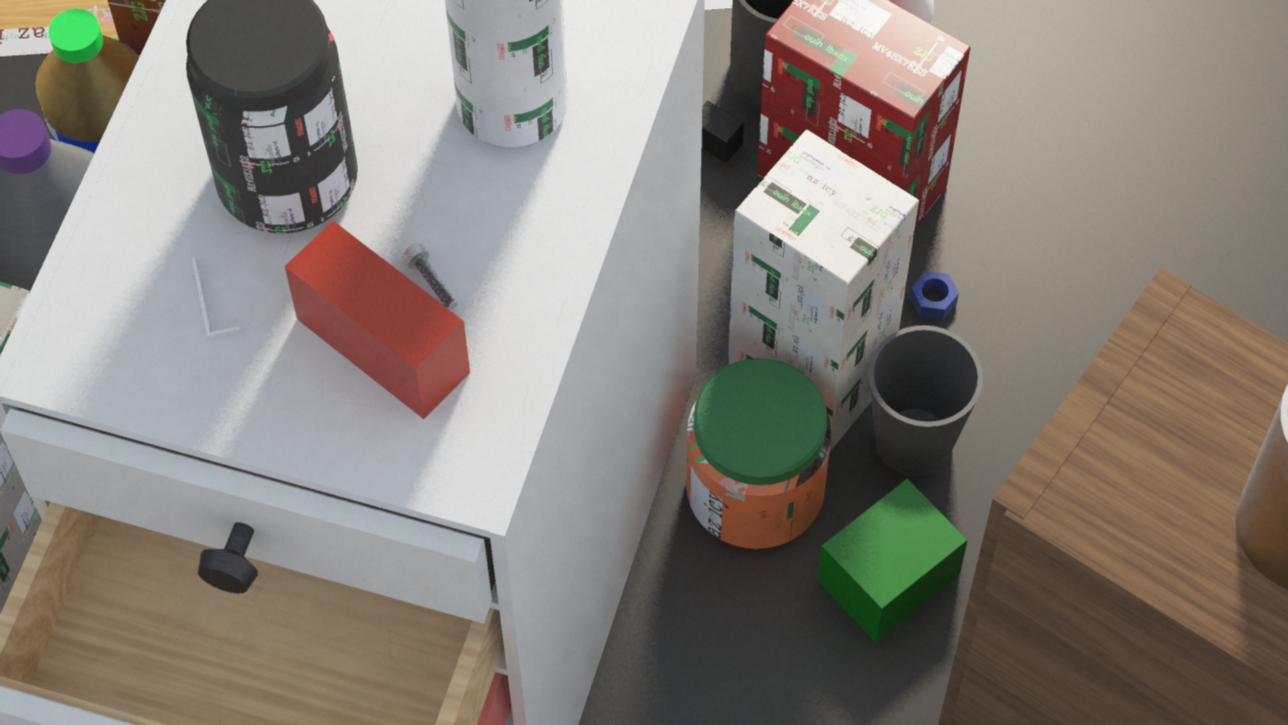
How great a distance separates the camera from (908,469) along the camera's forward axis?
5.606 feet

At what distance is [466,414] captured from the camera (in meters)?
1.276

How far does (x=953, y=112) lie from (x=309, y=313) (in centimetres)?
57.6

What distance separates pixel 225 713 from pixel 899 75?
569 millimetres

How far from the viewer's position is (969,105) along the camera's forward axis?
6.053ft

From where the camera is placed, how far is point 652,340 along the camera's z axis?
5.037 feet

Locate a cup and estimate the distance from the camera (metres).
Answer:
(922,392), 1.720 metres

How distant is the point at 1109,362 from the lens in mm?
1398

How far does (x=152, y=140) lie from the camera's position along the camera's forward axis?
134.6cm

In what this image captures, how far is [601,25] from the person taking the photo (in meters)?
1.376

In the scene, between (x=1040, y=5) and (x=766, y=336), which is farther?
(x=1040, y=5)

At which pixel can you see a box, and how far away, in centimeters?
(865, 90), 166.2 centimeters

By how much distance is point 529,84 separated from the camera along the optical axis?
1.294 metres

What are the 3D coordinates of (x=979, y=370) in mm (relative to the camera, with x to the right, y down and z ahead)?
(196, 5, 1655)

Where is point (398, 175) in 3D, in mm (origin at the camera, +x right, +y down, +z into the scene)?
(-116, -88, 1336)

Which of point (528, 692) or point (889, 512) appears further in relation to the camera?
point (889, 512)

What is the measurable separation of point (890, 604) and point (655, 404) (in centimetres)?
17.9

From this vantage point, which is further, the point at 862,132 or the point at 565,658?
the point at 862,132

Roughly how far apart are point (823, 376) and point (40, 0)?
1233mm
